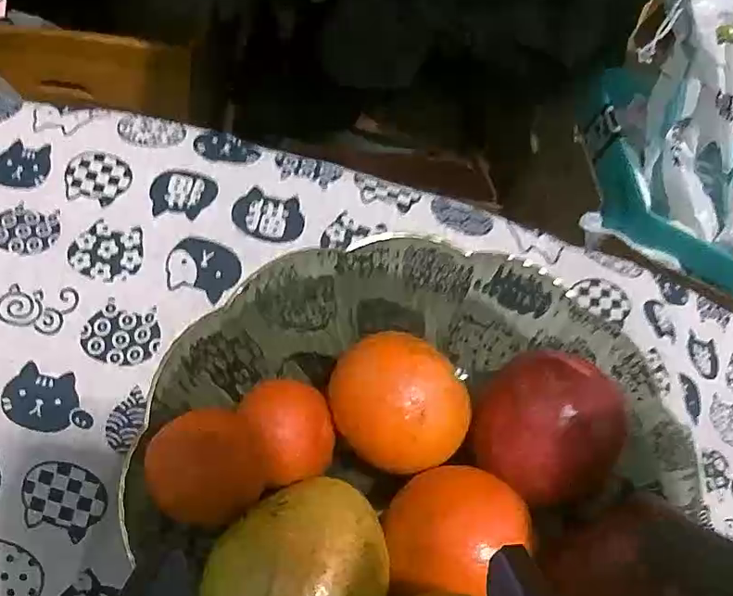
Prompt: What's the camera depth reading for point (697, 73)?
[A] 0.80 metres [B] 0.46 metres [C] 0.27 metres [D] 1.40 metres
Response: B

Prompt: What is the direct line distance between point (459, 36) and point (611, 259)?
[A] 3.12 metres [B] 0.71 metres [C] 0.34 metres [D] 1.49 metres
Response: C

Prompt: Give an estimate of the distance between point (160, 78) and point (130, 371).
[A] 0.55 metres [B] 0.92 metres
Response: A

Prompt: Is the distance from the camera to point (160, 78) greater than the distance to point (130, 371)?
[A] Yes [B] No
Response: A

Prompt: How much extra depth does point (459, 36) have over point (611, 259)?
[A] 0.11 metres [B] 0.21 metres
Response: B

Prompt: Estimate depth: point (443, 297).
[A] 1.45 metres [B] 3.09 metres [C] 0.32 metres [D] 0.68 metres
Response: C

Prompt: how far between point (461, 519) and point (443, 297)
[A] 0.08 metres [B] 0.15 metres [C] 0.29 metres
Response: B

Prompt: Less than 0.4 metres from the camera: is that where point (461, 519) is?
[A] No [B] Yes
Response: B

